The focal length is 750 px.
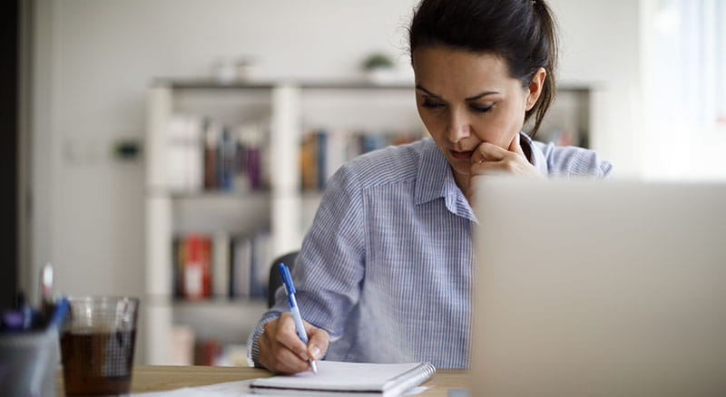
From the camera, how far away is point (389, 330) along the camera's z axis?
144 cm

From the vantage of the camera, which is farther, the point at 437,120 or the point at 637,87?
the point at 637,87

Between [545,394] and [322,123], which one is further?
[322,123]

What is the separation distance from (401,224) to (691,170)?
2.30m

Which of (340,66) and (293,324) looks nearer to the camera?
(293,324)

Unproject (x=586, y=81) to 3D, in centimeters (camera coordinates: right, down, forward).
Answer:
(117, -61, 390)

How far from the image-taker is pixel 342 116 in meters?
3.91

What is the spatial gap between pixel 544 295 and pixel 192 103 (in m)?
3.45

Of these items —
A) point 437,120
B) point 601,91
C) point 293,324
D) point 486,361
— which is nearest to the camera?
point 486,361

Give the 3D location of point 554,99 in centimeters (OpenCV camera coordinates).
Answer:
(41, -21, 160)

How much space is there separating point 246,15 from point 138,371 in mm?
3082

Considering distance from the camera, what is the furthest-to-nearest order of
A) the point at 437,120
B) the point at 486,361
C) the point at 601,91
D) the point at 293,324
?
the point at 601,91 > the point at 437,120 > the point at 293,324 > the point at 486,361

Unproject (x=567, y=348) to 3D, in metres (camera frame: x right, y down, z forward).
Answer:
(0.19, 0.14, 0.70)

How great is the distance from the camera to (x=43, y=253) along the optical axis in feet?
13.0

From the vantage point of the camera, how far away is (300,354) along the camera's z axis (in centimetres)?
106

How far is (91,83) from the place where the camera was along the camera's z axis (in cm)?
396

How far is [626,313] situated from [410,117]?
3233mm

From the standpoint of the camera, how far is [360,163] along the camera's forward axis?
1498 mm

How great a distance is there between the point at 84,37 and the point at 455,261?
3193 millimetres

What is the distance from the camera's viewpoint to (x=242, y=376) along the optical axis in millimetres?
1095

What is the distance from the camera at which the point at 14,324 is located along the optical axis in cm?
72

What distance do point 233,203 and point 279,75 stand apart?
72 centimetres

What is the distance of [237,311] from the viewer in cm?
388
